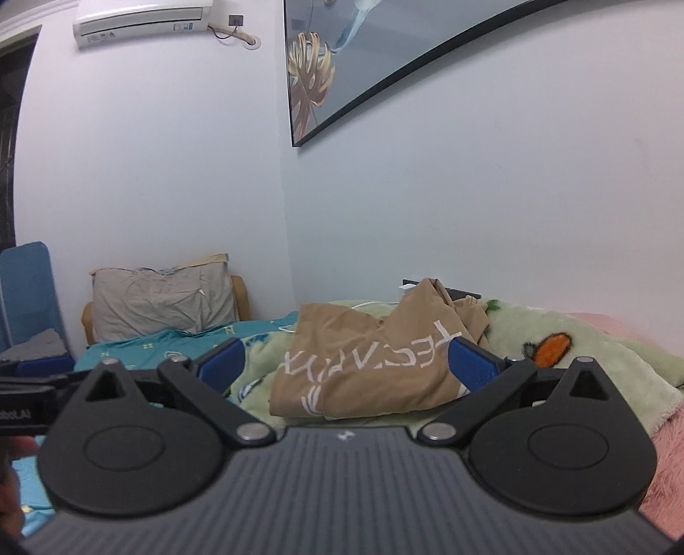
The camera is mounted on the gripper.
Camera-to-pixel (228,191) range?
Around 57.9 inches.
How far does the camera sit from pixel (249,40)?
Around 55.2 inches.
How far off is pixel (435,292) from whoever took this picture?
Around 15.1 inches.
Work out whether pixel (420,234) or pixel (381,224) is the more distant one.
Pixel (381,224).
How far does pixel (249,40) sit from pixel (381,224)?
Around 56.4 inches.
